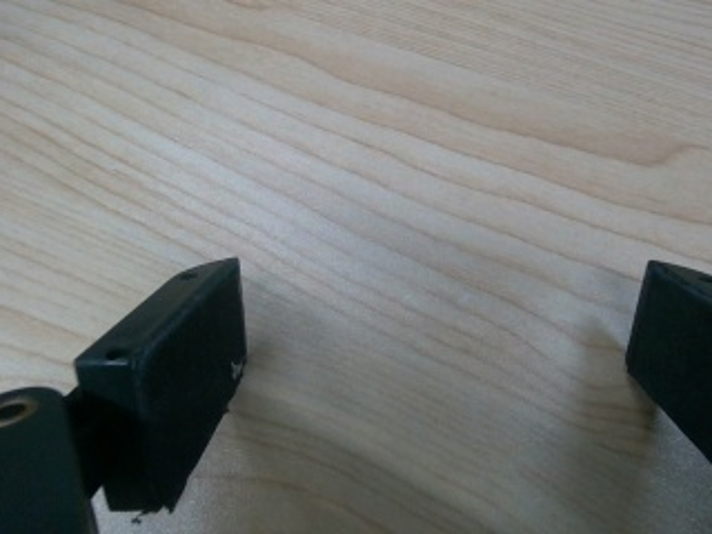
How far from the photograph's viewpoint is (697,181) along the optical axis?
0.396ft

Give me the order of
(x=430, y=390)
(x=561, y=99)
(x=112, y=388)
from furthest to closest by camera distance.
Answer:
(x=561, y=99)
(x=430, y=390)
(x=112, y=388)

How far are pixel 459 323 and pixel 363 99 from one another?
0.236ft

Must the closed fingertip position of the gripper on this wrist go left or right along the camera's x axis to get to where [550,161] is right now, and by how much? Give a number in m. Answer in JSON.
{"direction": "right", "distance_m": 0.036}

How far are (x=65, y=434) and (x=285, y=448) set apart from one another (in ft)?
0.20

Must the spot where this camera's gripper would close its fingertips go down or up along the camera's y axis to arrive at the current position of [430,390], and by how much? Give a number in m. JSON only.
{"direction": "down", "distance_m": 0.022}

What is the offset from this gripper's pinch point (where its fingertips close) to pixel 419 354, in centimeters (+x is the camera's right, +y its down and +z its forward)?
(-0.1, 1.5, 0.3)

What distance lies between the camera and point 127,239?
134mm

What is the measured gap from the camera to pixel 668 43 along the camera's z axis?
139 mm

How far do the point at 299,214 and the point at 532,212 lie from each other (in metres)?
0.06

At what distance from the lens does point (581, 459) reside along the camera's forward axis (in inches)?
4.09

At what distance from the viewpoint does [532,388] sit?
4.31 inches

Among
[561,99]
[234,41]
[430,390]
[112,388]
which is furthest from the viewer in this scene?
[234,41]

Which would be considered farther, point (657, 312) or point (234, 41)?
point (234, 41)

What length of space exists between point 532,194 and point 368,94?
56mm

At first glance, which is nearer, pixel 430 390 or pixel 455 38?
pixel 430 390

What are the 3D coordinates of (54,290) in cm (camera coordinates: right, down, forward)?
(-7.8, 0.6, 13.1)

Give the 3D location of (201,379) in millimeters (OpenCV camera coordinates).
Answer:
(-25, 18, 81)

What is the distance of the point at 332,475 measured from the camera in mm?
109

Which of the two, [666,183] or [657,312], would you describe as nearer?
[657,312]

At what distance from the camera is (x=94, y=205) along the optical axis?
13.8 centimetres

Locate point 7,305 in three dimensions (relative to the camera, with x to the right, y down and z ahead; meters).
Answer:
(-0.090, 0.010, 0.131)

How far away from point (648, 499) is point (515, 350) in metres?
0.04

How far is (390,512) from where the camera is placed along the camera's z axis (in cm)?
10.6

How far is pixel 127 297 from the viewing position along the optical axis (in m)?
0.13

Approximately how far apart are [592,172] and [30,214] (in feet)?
0.51

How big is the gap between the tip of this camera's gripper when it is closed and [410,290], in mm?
9
